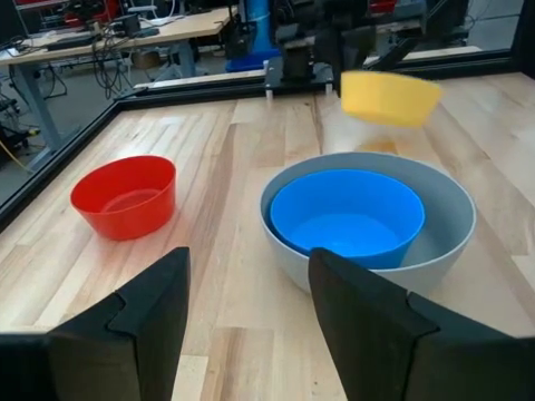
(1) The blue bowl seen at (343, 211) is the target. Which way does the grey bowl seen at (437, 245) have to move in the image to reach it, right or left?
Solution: left
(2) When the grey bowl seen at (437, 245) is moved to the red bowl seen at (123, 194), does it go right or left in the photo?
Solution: left
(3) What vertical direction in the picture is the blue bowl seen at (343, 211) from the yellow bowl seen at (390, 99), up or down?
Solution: down
